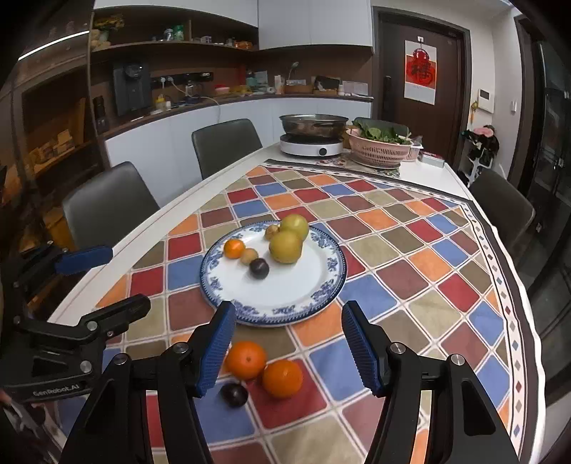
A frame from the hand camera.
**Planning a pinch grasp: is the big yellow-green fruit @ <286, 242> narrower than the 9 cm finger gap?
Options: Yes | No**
Yes

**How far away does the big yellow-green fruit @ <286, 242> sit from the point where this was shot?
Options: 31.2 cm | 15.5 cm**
31.2 cm

